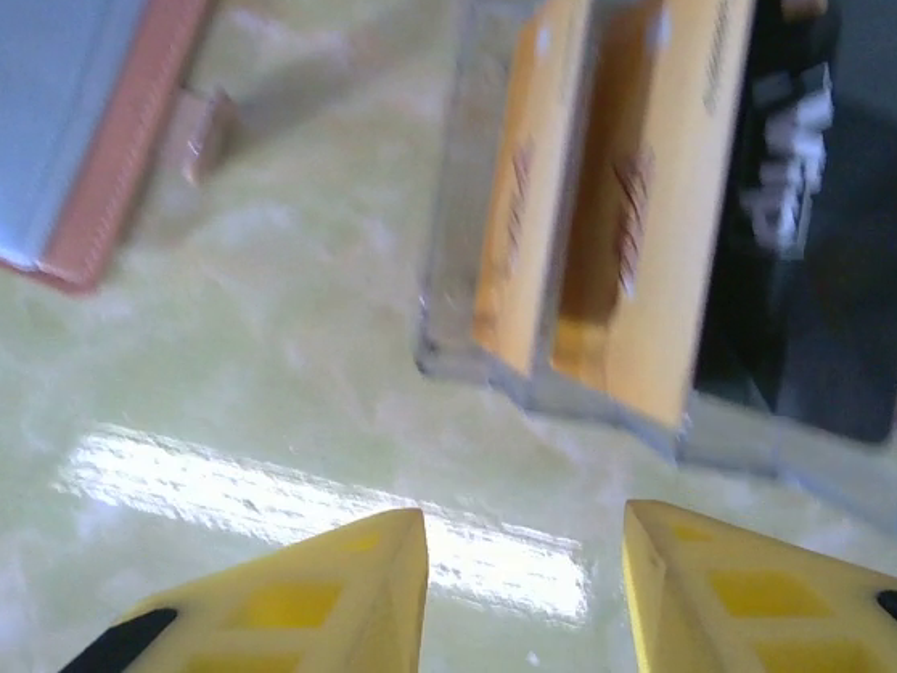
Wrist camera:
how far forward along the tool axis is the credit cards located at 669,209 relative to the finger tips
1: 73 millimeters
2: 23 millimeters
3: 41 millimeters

3

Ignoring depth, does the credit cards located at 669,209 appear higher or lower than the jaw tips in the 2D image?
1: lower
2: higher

2

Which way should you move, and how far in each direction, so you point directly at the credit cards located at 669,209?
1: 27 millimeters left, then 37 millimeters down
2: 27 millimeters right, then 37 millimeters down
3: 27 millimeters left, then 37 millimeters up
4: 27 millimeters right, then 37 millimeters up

4

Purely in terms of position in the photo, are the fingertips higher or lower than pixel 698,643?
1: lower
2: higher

2

